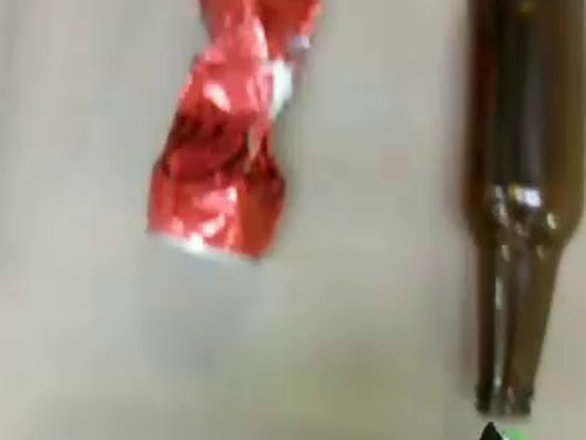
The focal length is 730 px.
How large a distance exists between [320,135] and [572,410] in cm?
15.8

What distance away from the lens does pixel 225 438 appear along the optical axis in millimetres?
291

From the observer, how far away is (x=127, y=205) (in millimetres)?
297

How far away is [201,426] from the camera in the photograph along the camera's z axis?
0.292 meters

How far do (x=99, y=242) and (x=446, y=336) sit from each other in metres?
0.148

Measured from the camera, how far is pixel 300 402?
29.3cm

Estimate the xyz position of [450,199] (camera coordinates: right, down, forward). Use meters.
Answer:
(0.065, -0.009, 0.296)

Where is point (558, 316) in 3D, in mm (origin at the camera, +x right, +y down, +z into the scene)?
(112, 38, 292)

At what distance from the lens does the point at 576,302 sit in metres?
0.293

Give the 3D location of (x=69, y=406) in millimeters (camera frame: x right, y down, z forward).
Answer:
(-95, 78, 293)

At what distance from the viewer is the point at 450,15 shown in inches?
11.67

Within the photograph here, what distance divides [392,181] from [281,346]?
0.081 m

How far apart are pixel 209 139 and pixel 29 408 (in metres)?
0.141

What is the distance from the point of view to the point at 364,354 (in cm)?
29.4

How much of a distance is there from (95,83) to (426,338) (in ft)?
0.569

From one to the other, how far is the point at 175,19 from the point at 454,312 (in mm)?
167

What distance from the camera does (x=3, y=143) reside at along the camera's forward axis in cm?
29.8

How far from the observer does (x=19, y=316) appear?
0.967 feet
